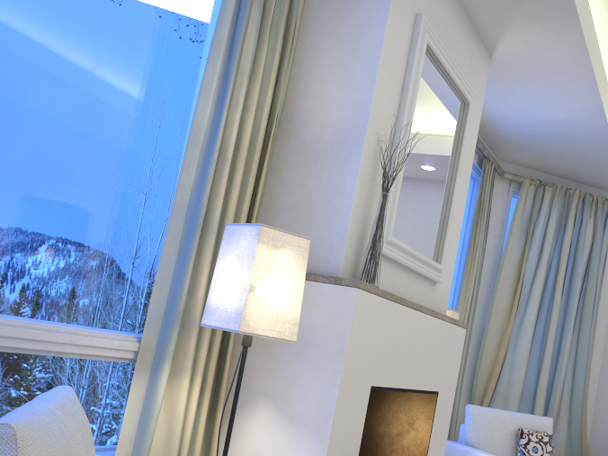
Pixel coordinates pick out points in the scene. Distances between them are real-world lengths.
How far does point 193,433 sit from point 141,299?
48cm

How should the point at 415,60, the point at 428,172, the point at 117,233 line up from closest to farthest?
the point at 117,233 → the point at 415,60 → the point at 428,172

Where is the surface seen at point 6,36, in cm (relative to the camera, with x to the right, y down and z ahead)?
(-72, -46, 203)

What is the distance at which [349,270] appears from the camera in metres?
2.84

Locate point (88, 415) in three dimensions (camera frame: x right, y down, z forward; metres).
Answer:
(-0.62, 0.54, 2.31)

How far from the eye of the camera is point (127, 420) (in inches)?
95.0

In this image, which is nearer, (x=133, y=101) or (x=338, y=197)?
(x=133, y=101)

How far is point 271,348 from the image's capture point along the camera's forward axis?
276cm

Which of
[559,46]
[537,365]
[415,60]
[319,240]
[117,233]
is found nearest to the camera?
[117,233]

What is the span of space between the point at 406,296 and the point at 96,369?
4.91ft

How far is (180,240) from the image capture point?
253 centimetres

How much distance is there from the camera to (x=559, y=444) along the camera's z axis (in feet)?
19.1

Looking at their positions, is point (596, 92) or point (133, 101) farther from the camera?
point (596, 92)

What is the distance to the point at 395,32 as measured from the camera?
2.98 meters

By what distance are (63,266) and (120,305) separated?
0.28 metres

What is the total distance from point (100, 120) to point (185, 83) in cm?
42

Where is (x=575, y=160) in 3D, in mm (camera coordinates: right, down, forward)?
(1916, -478, 5583)

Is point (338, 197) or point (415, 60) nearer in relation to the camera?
point (338, 197)

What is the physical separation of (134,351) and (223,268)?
15.4 inches

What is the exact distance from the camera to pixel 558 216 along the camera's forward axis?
594cm

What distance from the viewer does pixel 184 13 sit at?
264 centimetres

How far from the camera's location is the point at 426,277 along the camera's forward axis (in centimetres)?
357

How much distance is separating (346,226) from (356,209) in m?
0.08
